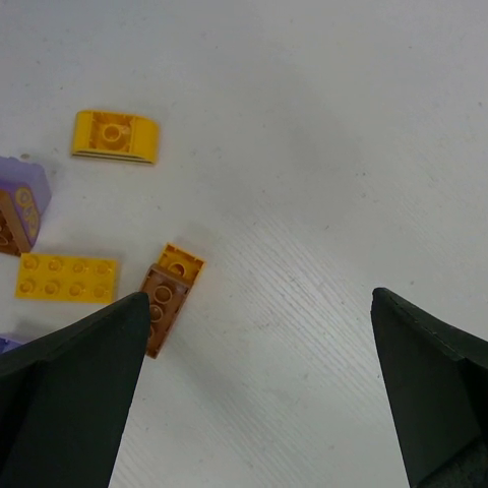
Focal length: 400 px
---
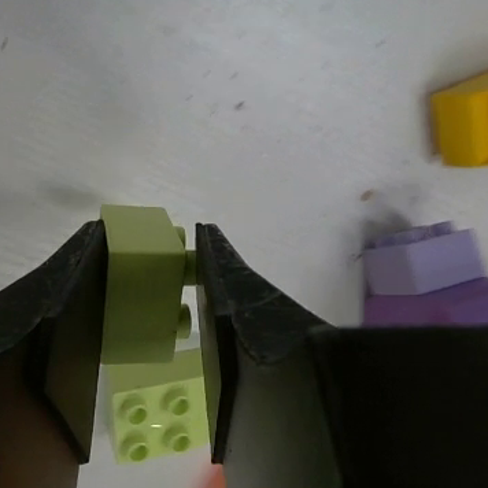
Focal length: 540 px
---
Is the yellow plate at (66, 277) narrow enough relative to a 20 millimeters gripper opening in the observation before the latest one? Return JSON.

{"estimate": false}

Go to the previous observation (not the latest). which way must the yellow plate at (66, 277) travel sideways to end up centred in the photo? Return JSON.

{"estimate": "right"}

